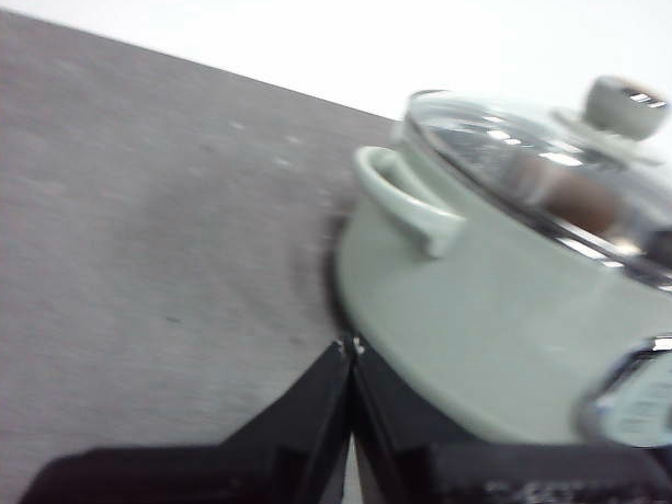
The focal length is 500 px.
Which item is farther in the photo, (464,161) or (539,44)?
(539,44)

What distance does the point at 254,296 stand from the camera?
13.15 inches

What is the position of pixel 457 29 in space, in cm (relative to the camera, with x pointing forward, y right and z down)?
(73.9, 18.2, -33.3)

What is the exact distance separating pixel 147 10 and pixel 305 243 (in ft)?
1.525

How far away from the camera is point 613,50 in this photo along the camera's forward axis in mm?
792

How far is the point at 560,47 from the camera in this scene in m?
0.777

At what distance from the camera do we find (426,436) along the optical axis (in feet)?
0.263

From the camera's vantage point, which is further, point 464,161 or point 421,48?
point 421,48

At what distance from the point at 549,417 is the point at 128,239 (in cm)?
27.8

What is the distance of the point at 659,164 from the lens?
278 mm

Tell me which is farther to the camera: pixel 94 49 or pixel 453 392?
pixel 94 49

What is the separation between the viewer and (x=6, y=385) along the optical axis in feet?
0.751

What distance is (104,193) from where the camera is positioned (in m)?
0.374

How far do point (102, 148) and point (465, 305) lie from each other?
0.338 m

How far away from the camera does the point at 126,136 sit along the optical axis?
1.513 feet

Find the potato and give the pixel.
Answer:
(579,199)

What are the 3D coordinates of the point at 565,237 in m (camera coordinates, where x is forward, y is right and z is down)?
(0.214, 0.099, -0.006)

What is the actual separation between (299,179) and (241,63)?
1.034 feet
